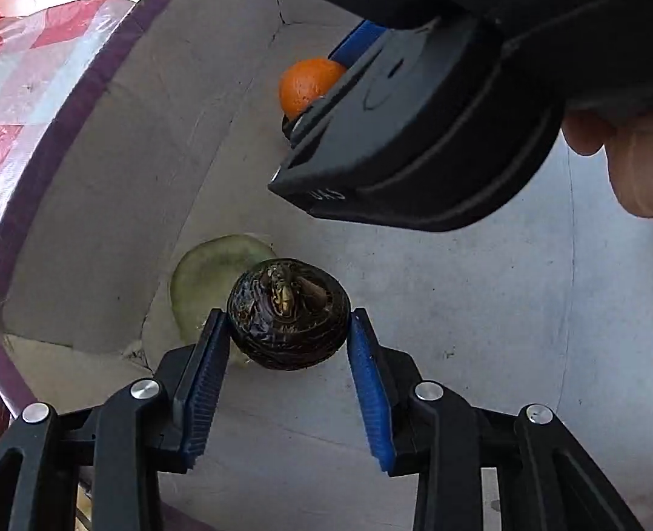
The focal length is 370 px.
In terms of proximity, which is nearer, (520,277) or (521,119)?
(521,119)

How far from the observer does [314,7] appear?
0.250 m

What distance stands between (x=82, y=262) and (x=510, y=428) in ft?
0.548

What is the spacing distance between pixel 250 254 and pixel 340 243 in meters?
0.055

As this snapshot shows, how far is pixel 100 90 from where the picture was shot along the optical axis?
12.3 cm

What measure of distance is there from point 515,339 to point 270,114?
21.0 cm

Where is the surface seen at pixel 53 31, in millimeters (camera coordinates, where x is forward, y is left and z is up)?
(139, 154, 132)

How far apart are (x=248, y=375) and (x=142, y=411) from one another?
0.383 ft

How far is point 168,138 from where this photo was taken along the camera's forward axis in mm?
181

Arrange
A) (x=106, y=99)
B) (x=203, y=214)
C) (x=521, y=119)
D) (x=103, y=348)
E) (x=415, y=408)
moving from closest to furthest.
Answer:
(x=521, y=119), (x=415, y=408), (x=106, y=99), (x=103, y=348), (x=203, y=214)

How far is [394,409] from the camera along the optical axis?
3.15 inches

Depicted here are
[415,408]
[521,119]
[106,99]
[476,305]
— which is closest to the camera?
[521,119]

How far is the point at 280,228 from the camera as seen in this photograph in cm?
21.2

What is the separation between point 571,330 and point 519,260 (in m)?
0.053

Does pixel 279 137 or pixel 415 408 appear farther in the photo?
pixel 279 137

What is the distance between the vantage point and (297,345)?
0.112 m

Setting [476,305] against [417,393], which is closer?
[417,393]

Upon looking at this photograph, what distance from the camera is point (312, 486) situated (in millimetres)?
163

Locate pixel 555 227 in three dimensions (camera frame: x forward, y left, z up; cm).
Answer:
(19.9, -14.2, 2.0)

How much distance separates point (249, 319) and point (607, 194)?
0.233 meters

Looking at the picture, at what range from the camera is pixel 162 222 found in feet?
0.639

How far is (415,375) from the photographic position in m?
0.092

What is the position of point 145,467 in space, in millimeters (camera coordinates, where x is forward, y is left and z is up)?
(57, 33, -39)
